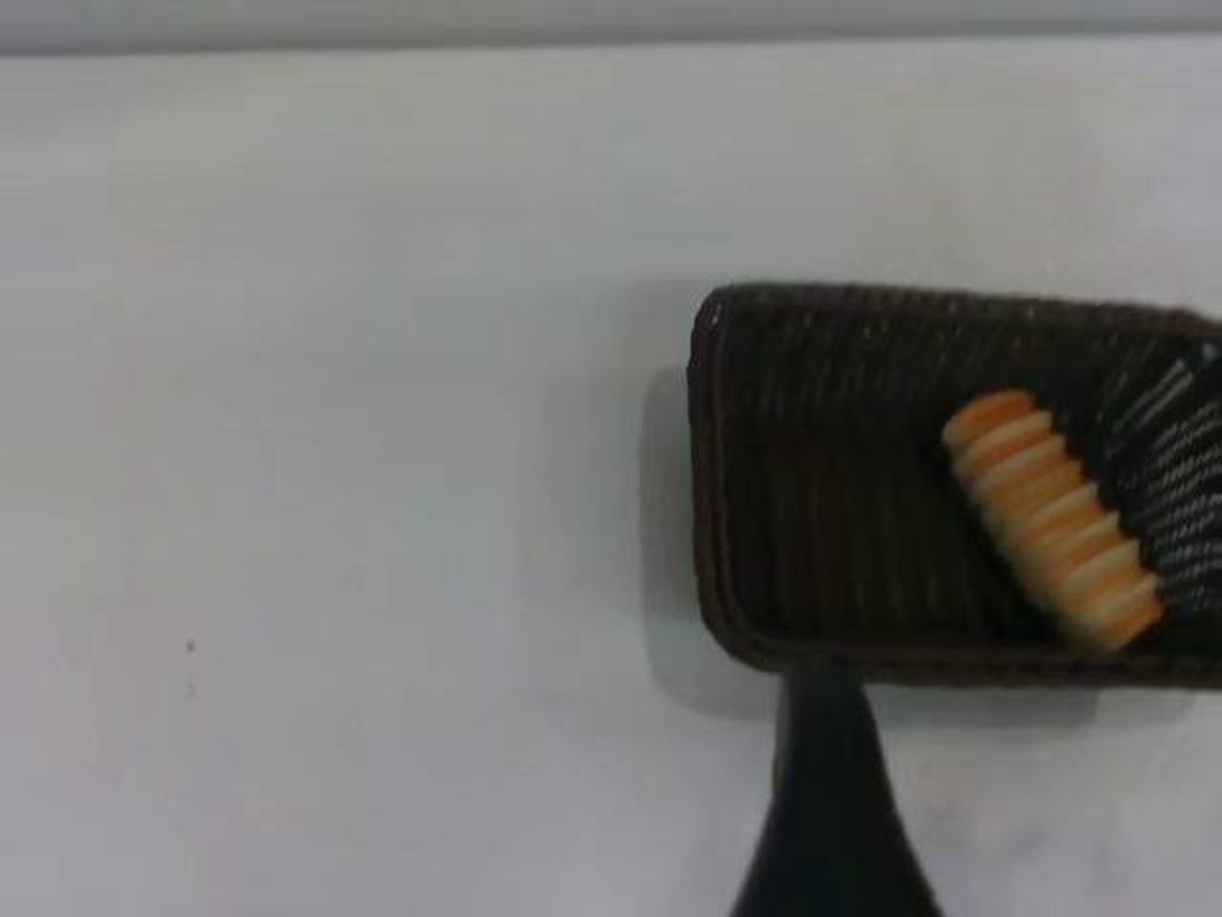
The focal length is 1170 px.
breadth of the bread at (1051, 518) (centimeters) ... 6
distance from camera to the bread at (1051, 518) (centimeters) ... 60
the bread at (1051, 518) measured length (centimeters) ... 15
